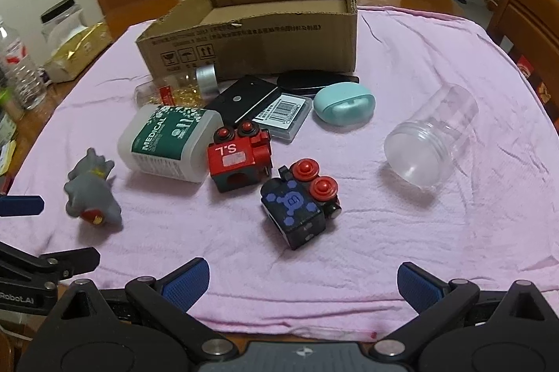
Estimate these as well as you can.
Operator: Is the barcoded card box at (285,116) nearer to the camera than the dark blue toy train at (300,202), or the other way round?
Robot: The dark blue toy train.
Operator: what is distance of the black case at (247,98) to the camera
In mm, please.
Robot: Approximately 263 mm.
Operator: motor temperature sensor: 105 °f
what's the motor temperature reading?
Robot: 105 °f
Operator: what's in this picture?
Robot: a table covered with a pink cloth, with a cardboard box, some toys, a white bottle, a teal case and a clear plastic cup on it, and robot gripper parts along the near edge.
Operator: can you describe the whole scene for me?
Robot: a pink cloth is spread over a table, with a cluster of small things in the middle, including a red toy block, a dark toy block with red knobs, a white bottle with a green label and a teal case. a grey toy figure lies on the left, a clear cup lies on the right, and an open box sits at the back. black gripper parts with blue pads reach in from the bottom and left edges.
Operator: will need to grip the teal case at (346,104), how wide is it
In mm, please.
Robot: Approximately 58 mm.
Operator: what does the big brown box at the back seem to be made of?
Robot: it looks like cardboard.
